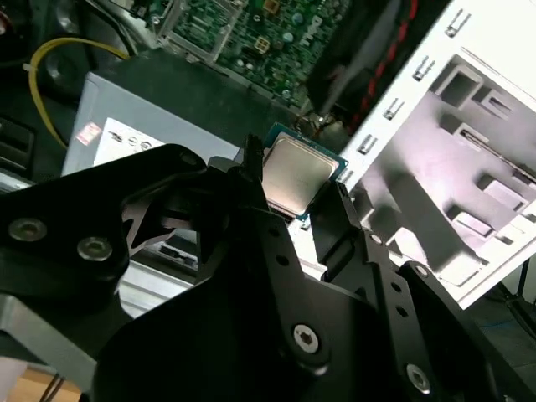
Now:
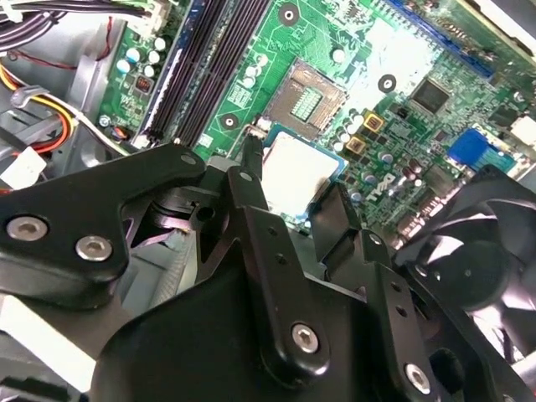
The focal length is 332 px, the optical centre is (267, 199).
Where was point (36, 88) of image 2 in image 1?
out of view
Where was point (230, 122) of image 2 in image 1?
out of view
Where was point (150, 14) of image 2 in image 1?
out of view
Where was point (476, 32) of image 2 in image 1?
out of view
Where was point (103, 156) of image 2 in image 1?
[75, 14]
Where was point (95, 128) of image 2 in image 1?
out of view
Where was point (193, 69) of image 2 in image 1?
out of view
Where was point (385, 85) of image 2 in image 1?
out of view
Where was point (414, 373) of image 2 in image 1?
on the gripper
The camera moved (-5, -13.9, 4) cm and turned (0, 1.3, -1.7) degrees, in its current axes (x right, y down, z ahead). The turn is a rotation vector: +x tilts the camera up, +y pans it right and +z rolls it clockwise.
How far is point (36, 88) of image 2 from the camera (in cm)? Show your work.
Same point in image 1: out of view, so can't triangulate
Depth by eye ≈ 20.0 cm
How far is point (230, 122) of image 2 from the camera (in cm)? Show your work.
Same point in image 1: out of view, so can't triangulate
Depth by eye ≈ 22.8 cm
